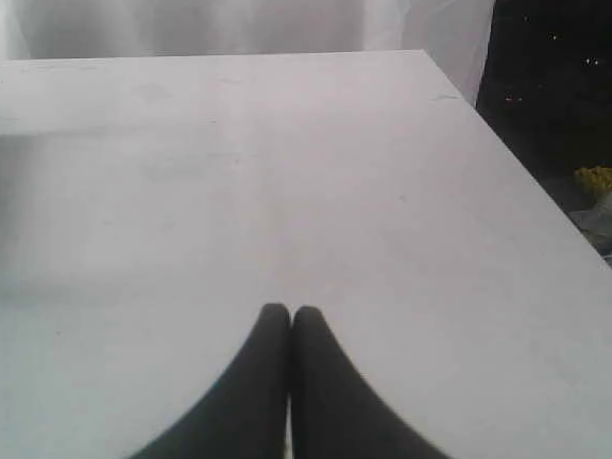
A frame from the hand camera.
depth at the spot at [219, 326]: 32 cm
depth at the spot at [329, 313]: 32 cm
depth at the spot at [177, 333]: 31 cm
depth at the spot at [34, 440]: 26 cm
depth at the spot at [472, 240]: 38 cm
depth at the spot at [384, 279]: 34 cm
